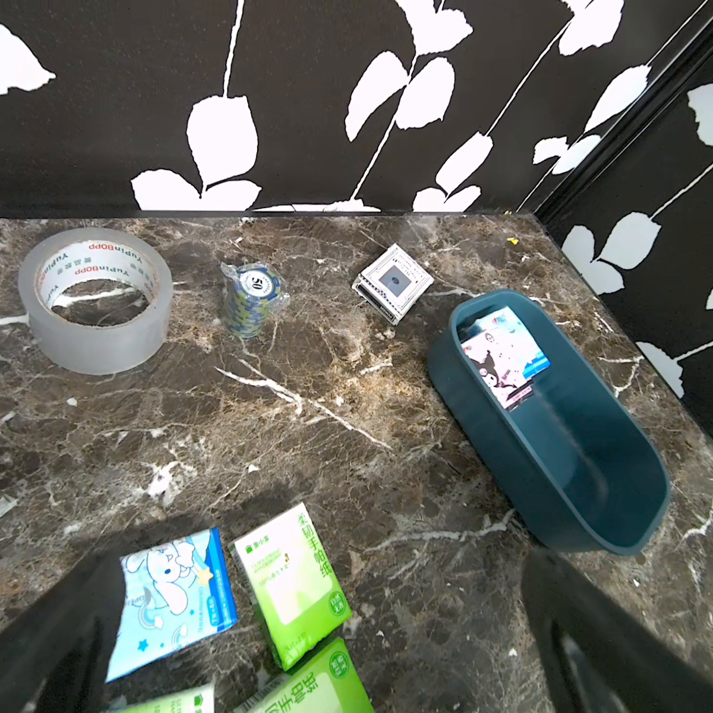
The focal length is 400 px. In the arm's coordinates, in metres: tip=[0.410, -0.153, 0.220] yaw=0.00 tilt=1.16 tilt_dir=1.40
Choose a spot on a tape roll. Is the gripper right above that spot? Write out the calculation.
Tape roll: pixel (76, 256)
Spot straight below the gripper: (217, 633)
Gap right in the image ≈ -0.147 m
Gap up in the image ≈ 0.224 m
Image right, in the arm's axes = (cos(yaw), sin(yaw)) = (cos(0.00), sin(0.00)) = (1.000, 0.000)
Image up, in the arm's axes = (-sin(yaw), cos(yaw)) = (0.000, 1.000)
Move = gap right × image right + gap up × image up = -0.147 × (1.000, 0.000) + 0.224 × (0.000, 1.000) = (-0.147, 0.224) m
New position = tip + move = (0.410, -0.153) + (-0.147, 0.224) = (0.263, 0.071) m
Distance to move = √((-0.147)² + 0.224²) = 0.268 m
Lined up (within 0.02 m)? 0.268 ≥ 0.02, so no
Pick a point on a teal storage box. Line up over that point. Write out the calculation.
Teal storage box: pixel (568, 454)
Spot straight below the gripper: (217, 633)
Gap right in the image ≈ 0.366 m
Gap up in the image ≈ 0.165 m
Image right, in the arm's axes = (cos(yaw), sin(yaw)) = (cos(0.00), sin(0.00)) = (1.000, 0.000)
Image up, in the arm's axes = (-sin(yaw), cos(yaw)) = (0.000, 1.000)
Move = gap right × image right + gap up × image up = 0.366 × (1.000, 0.000) + 0.165 × (0.000, 1.000) = (0.366, 0.165) m
New position = tip + move = (0.410, -0.153) + (0.366, 0.165) = (0.776, 0.012) m
Distance to move = √(0.366² + 0.165²) = 0.401 m
Already lined up (within 0.02 m)? 0.401 ≥ 0.02, so no
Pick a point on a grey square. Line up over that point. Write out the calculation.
Grey square: pixel (394, 278)
Spot straight below the gripper: (217, 633)
Gap right in the image ≈ 0.148 m
Gap up in the image ≈ 0.323 m
Image right, in the arm's axes = (cos(yaw), sin(yaw)) = (cos(0.00), sin(0.00)) = (1.000, 0.000)
Image up, in the arm's axes = (-sin(yaw), cos(yaw)) = (0.000, 1.000)
Move = gap right × image right + gap up × image up = 0.148 × (1.000, 0.000) + 0.323 × (0.000, 1.000) = (0.148, 0.323) m
New position = tip + move = (0.410, -0.153) + (0.148, 0.323) = (0.558, 0.170) m
Distance to move = √(0.148² + 0.323²) = 0.355 m
Already lined up (within 0.02 m)? 0.355 ≥ 0.02, so no
